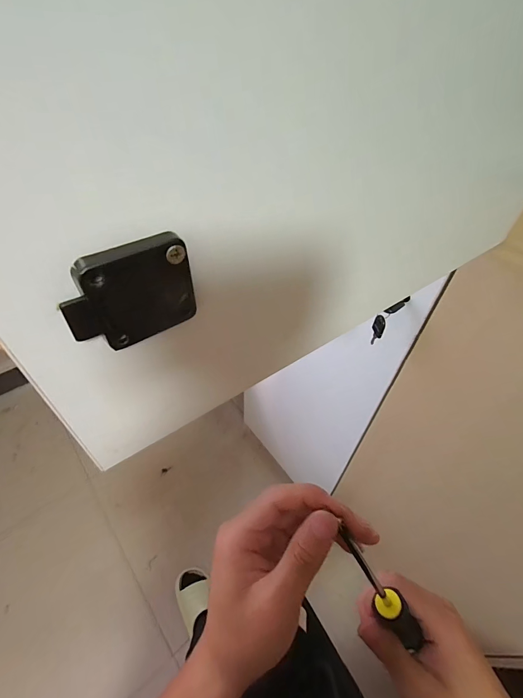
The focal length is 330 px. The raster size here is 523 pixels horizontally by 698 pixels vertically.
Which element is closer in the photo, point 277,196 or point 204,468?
point 277,196

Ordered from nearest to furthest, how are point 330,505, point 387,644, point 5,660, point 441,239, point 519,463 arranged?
point 330,505, point 387,644, point 441,239, point 519,463, point 5,660

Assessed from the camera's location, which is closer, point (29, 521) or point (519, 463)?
point (519, 463)

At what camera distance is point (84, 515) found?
1.07 meters

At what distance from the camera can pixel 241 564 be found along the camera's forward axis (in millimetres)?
195

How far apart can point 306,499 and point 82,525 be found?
3.777ft

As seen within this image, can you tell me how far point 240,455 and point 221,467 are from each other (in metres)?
0.08

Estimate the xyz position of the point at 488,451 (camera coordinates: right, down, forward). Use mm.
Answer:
(338, 153, 495)

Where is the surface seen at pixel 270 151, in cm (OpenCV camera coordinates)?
(1.4, -29.7, 49.9)

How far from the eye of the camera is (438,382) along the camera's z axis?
1.647 feet

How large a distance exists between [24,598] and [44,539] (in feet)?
0.49

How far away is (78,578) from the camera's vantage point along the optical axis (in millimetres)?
958

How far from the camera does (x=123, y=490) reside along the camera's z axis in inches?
43.91

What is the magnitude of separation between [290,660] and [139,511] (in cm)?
77.1

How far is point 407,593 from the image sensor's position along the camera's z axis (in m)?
0.25

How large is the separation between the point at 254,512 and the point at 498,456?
0.45 meters

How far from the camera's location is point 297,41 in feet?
1.40

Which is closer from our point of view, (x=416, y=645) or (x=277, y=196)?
(x=416, y=645)

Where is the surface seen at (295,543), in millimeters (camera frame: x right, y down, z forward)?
(20, 114, 192)

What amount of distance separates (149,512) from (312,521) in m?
1.08

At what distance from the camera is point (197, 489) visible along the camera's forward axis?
1.18 m

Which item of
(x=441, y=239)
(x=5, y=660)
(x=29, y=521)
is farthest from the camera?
(x=29, y=521)

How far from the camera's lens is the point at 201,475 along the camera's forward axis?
120.4cm
